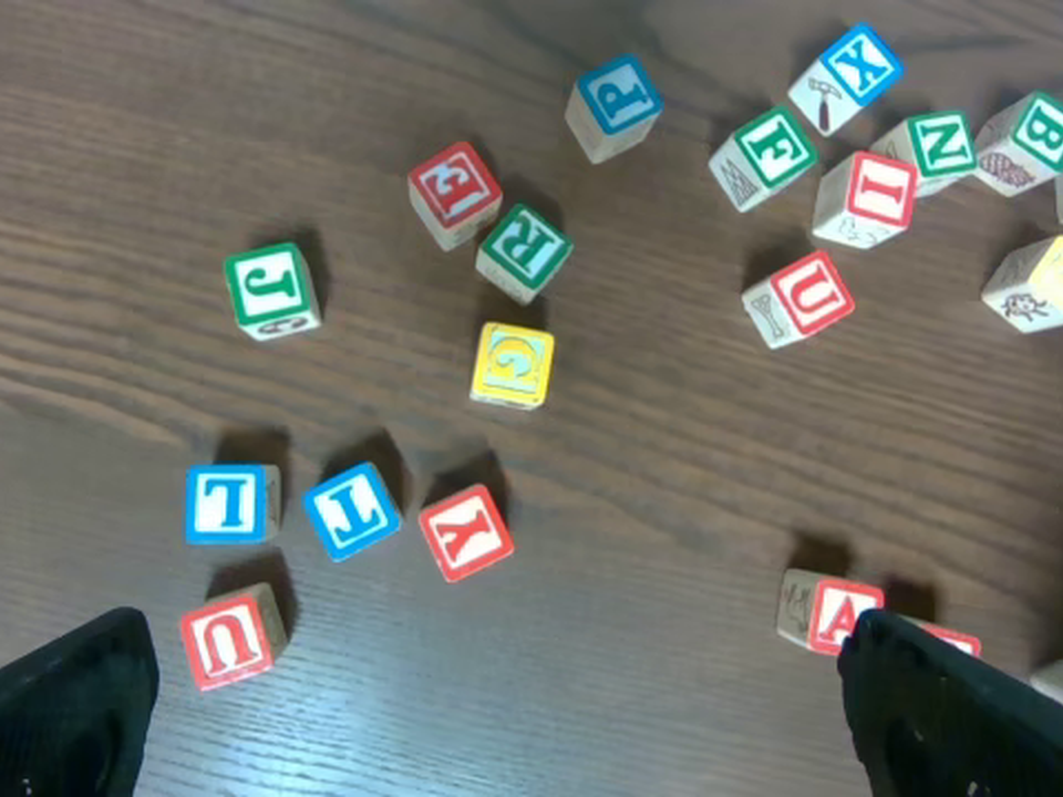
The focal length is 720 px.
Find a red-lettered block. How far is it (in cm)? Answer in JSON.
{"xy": [466, 530], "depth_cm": 28.6}
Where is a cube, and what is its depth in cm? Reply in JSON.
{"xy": [1046, 286], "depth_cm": 31.6}
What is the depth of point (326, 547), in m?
0.311
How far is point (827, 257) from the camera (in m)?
0.308
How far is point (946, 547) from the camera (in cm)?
33.3
